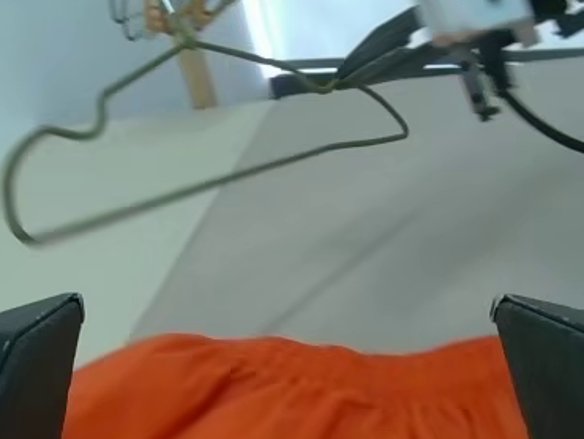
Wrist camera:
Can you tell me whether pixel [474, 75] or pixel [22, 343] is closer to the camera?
pixel [22, 343]

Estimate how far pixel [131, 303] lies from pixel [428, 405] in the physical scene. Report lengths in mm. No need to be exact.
284mm

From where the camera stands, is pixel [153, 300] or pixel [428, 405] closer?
pixel [428, 405]

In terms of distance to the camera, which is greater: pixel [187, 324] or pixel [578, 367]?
pixel [187, 324]

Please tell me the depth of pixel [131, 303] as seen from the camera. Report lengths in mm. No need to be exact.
528mm

